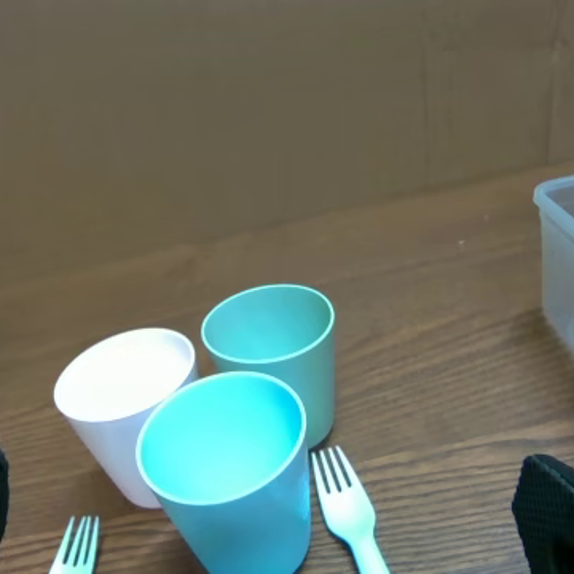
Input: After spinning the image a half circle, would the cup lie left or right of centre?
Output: Right.
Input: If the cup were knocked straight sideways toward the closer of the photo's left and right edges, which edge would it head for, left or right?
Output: Left.
